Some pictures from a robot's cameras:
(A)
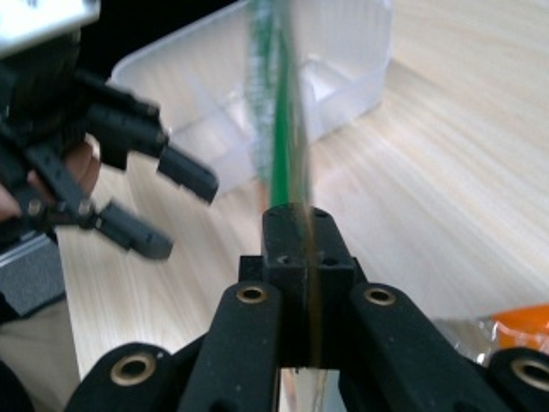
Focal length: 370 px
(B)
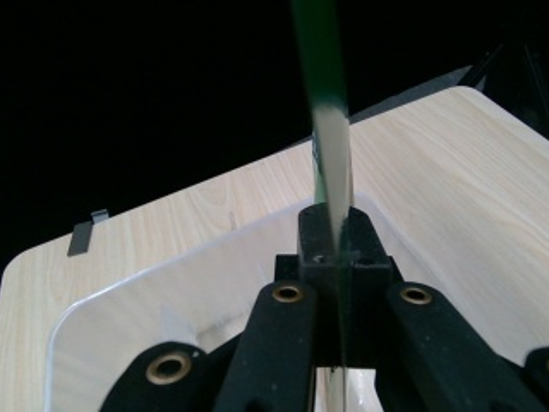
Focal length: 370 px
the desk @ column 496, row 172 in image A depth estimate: 12.0 inches.
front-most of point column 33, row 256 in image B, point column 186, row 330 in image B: Point column 186, row 330 in image B.
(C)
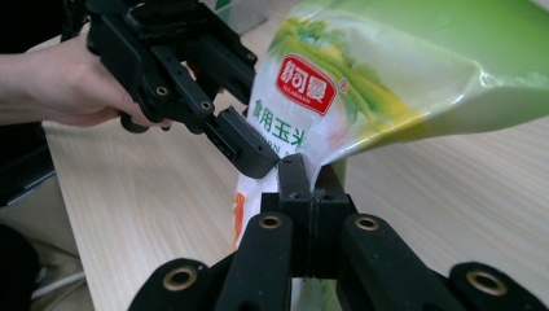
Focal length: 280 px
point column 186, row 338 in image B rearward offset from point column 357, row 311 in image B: 9.8 inches.
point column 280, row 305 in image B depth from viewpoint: 2.7 inches.
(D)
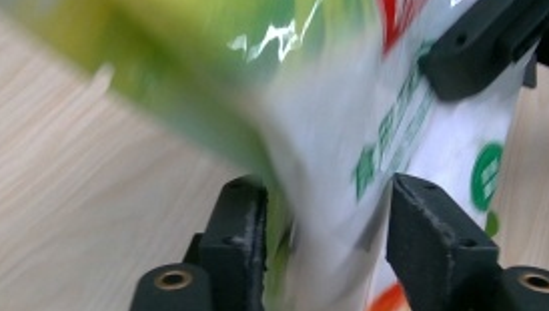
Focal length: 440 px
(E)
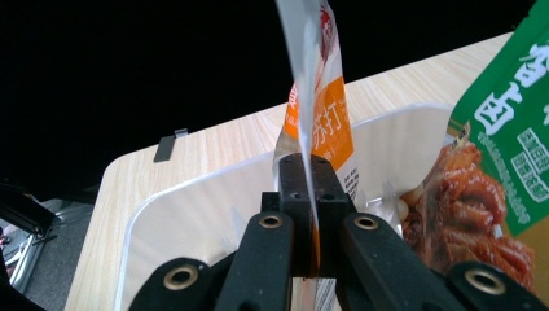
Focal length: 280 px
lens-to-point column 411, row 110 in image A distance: 14.6 inches.
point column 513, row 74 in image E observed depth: 5.7 inches.
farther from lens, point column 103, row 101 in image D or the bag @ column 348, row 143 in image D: Point column 103, row 101 in image D.
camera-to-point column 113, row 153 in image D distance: 8.7 inches.
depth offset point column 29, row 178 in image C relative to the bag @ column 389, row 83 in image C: 44.4 inches.
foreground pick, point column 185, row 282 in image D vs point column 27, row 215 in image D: Point column 185, row 282 in image D.
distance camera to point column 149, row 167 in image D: 8.6 inches.
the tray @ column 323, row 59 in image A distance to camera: 17.4 inches.
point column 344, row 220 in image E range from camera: 2.9 inches.
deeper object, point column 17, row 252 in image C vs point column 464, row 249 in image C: Point column 17, row 252 in image C.
